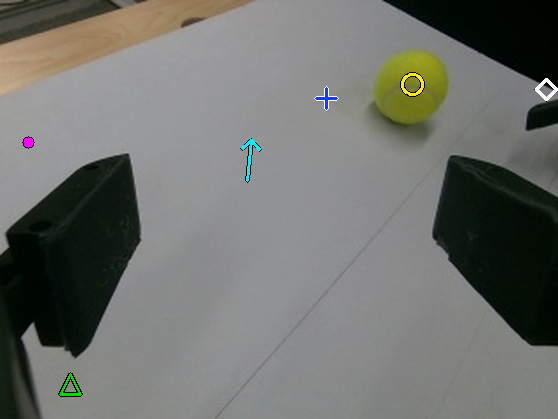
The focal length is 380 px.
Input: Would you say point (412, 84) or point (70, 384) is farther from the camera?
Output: Point (412, 84) lies farther out.
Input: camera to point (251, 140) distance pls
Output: It's 32.8 centimeters away.
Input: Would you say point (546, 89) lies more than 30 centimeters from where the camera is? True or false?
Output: true
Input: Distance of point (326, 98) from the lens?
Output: Point (326, 98) sits about 38.6 centimeters away.
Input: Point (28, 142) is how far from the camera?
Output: Around 28.2 centimeters.
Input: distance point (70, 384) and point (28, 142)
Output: Straight line: 18.9 centimeters.
